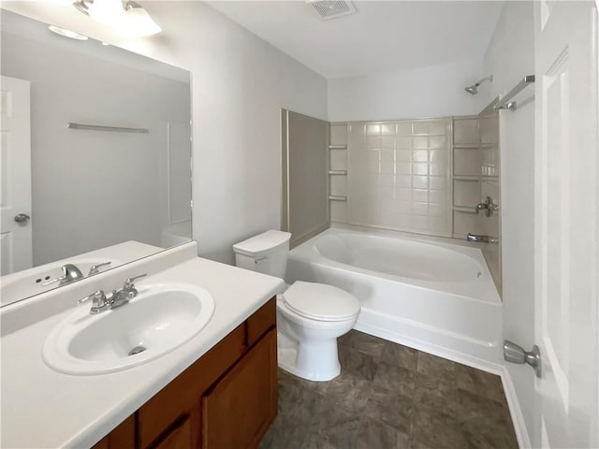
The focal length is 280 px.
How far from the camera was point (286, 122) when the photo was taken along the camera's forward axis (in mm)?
2566

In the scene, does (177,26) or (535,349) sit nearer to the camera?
(535,349)

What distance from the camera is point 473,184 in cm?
284

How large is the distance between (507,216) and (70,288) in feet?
7.29

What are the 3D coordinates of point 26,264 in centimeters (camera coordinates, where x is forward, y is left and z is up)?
(101, 97, -14)

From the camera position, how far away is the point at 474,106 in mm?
2768

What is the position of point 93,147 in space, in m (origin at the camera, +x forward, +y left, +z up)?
(1.17, 0.85, 0.32)

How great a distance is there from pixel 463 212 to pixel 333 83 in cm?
207

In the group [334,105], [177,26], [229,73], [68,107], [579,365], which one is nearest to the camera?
[579,365]

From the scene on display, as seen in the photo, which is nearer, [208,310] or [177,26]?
[208,310]

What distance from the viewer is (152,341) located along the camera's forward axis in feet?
3.57

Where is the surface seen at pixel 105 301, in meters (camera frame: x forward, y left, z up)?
(1.04, 0.71, -0.28)

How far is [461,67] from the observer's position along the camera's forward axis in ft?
9.13

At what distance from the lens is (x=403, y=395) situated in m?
1.66

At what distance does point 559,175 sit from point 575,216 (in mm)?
124

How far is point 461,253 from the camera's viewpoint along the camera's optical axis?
8.92 feet

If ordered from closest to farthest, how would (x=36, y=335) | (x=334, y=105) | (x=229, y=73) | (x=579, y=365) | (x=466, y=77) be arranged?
(x=579, y=365)
(x=36, y=335)
(x=229, y=73)
(x=466, y=77)
(x=334, y=105)

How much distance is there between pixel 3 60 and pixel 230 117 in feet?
3.83

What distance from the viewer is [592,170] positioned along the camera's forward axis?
1.15 ft

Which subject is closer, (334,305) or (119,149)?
(119,149)

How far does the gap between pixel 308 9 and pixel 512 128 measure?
1.44 metres

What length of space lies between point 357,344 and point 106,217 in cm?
182

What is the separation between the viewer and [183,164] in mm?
1633
